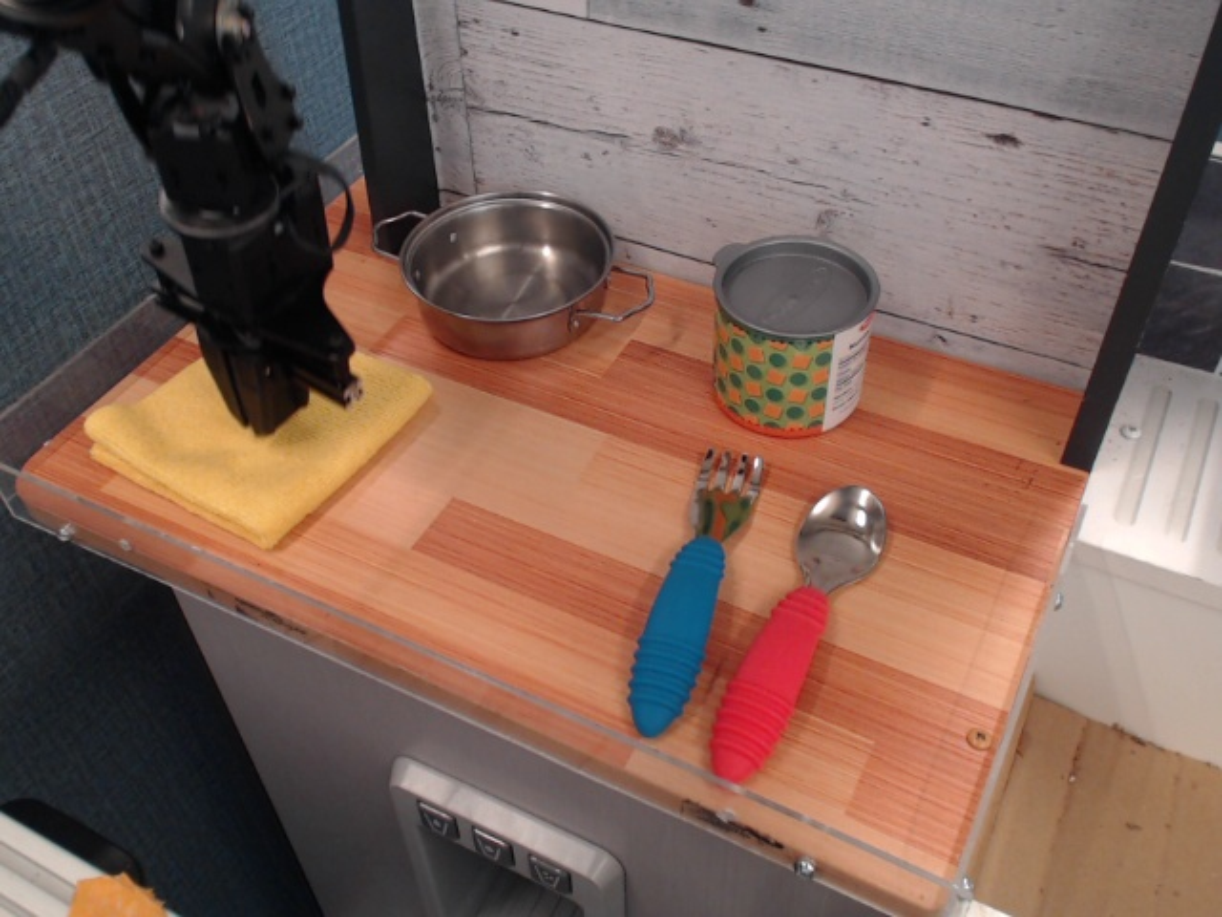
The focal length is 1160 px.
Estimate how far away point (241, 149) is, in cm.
38.5
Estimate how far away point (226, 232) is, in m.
0.395
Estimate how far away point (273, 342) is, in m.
0.443
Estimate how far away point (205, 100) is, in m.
0.383
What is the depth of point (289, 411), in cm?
48.5
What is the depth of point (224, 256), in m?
0.409
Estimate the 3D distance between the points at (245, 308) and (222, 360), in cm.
4.2
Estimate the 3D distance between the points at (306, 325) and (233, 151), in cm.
7.3
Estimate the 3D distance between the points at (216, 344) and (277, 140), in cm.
9.5
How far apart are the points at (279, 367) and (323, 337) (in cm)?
3.3
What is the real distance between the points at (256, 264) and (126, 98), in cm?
7.1
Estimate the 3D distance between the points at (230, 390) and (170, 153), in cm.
12.0
